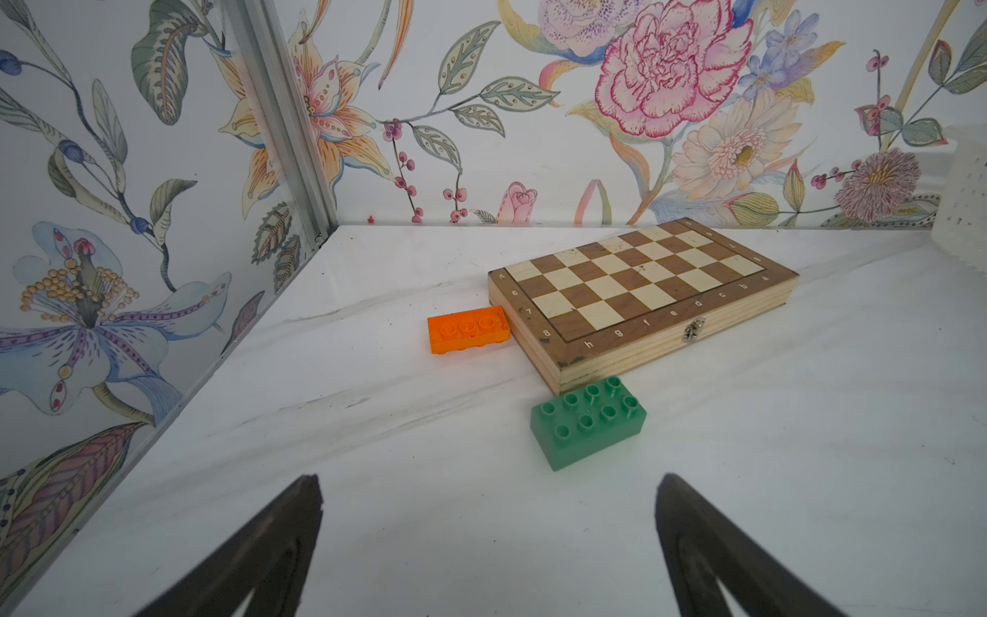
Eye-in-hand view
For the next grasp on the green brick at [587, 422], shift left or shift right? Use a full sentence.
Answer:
To line up with the green brick at [587, 422], the gripper must shift right.
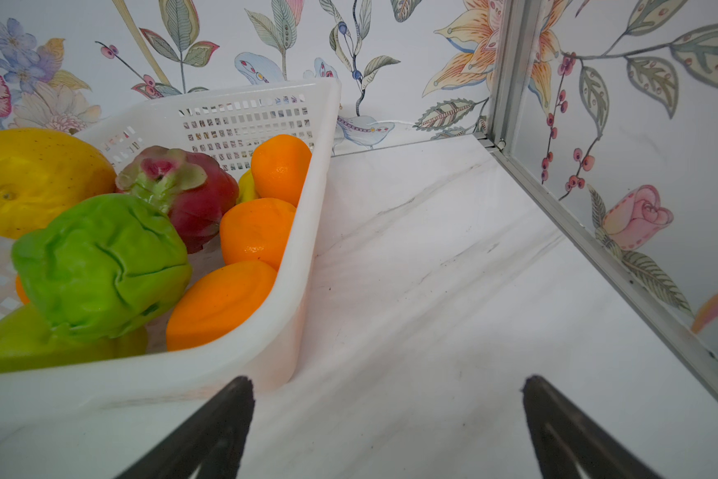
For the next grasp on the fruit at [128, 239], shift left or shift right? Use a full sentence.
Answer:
To line up with the fruit at [128, 239], the gripper must shift left.
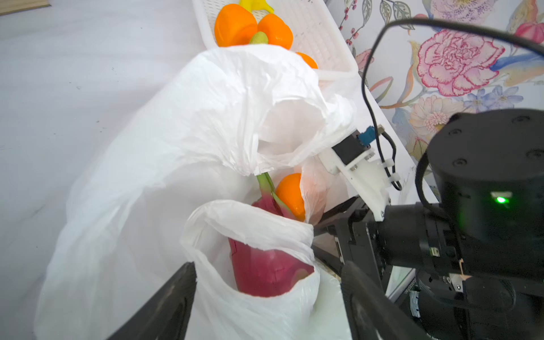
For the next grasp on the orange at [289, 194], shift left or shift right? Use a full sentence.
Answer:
To line up with the orange at [289, 194], the gripper must shift right.
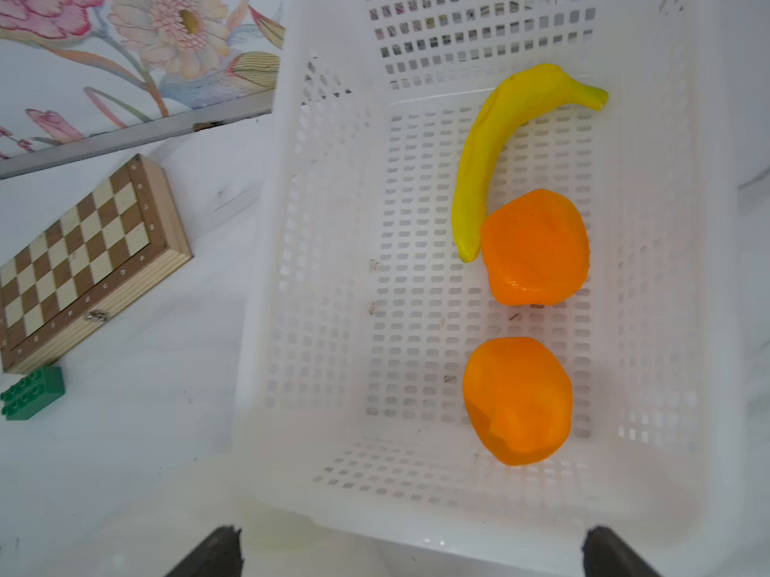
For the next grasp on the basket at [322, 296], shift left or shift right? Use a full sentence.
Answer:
To line up with the basket at [322, 296], the gripper must shift left.
